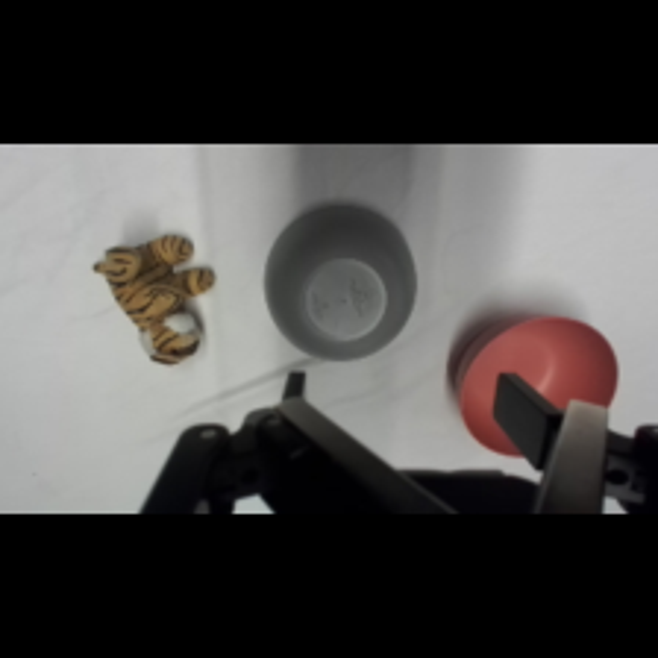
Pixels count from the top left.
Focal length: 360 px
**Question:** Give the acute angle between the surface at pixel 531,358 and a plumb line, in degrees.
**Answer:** ~88°

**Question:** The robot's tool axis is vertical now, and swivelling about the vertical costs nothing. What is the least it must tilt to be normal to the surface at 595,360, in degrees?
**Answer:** ~58°

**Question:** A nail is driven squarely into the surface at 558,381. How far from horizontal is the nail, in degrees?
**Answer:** ~56°

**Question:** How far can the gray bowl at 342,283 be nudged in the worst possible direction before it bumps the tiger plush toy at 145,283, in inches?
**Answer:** ~2.5 in

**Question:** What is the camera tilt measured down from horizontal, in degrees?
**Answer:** ~72°

